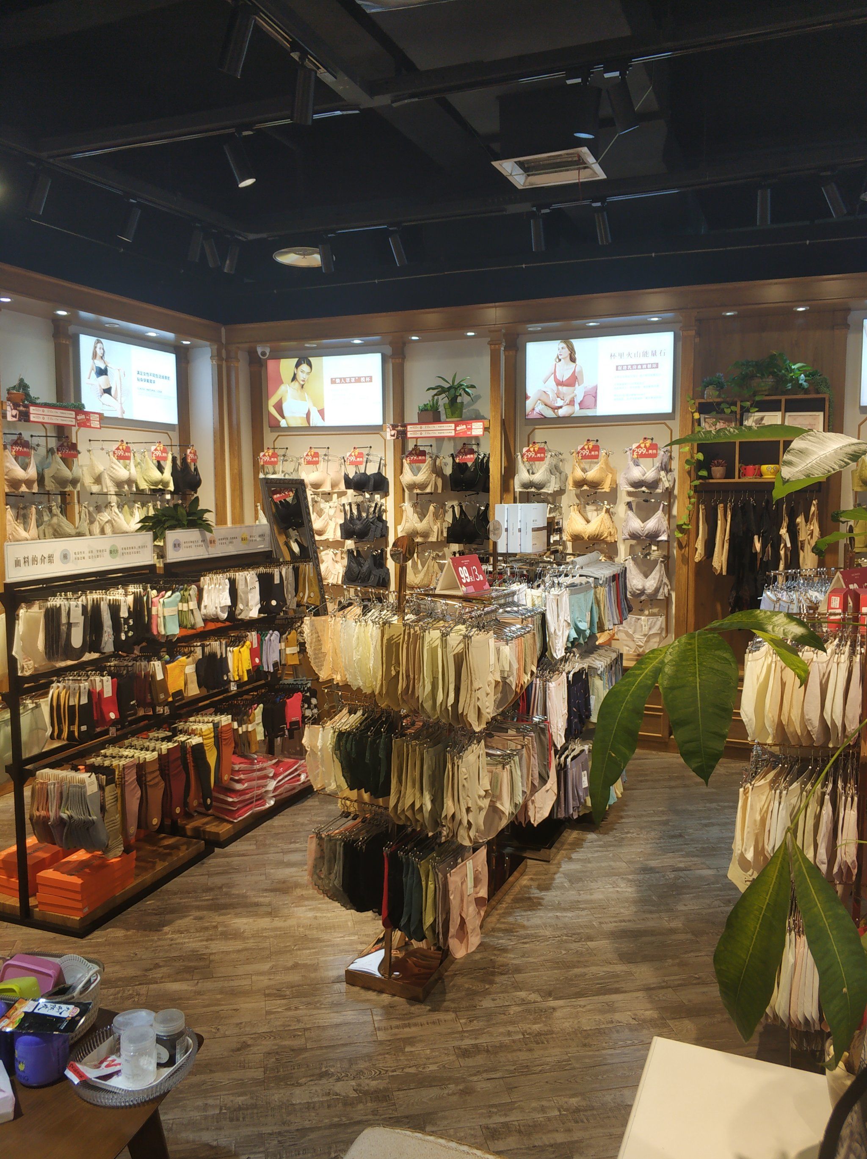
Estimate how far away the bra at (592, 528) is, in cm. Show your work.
Edges: (565, 529), (616, 529)
Physical size ≈ 31.7 cm
Apparent size = 616 − 565 = 51 px
Focal length ≈ 900 px
Distance = focal length × physical size / apparent size = 900 × 31.7 / 51 = 559.4 cm
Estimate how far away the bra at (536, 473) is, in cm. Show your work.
Edges: (514, 477), (557, 477)
Physical size ≈ 26.6 cm
Apparent size = 557 − 514 = 43 px
Distance = focal length × physical size / apparent size = 900 × 26.6 / 43 = 556.7 cm
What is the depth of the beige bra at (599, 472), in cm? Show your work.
Edges: (567, 481), (616, 481)
Physical size ≈ 31.1 cm
Apparent size = 616 − 567 = 49 px
Distance = focal length × physical size / apparent size = 900 × 31.1 / 49 = 571.2 cm
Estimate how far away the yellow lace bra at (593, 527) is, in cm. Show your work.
Edges: (565, 527), (616, 527)
Physical size ≈ 31.5 cm
Apparent size = 616 − 565 = 51 px
Distance = focal length × physical size / apparent size = 900 × 31.5 / 51 = 555.9 cm
